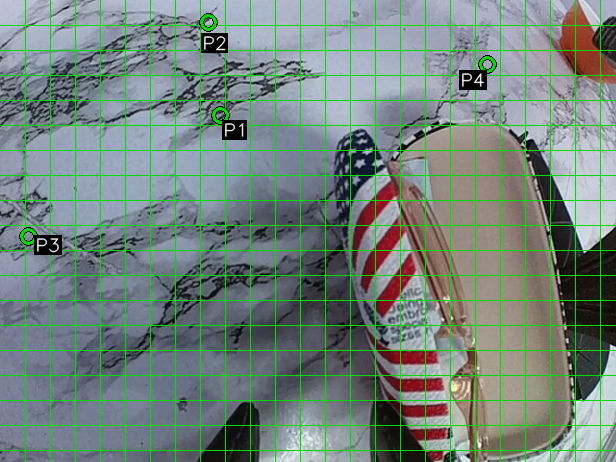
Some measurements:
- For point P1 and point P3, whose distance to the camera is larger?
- I think point P1.
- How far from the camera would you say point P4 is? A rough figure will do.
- 8 inches, roughly.
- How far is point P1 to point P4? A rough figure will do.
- Just about 8 inches.
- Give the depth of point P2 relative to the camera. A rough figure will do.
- 5 inches or so.
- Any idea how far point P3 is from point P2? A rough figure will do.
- About 4 inches.
